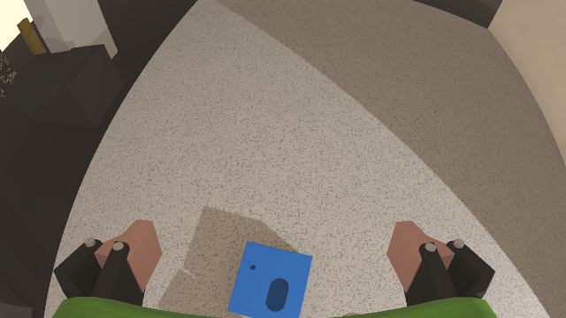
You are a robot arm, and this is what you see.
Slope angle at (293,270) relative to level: 0 deg
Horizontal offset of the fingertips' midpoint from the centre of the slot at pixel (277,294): 21 millimetres
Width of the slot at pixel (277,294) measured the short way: 19 millimetres
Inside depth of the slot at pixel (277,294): 25 millimetres
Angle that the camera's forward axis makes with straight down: 31 deg
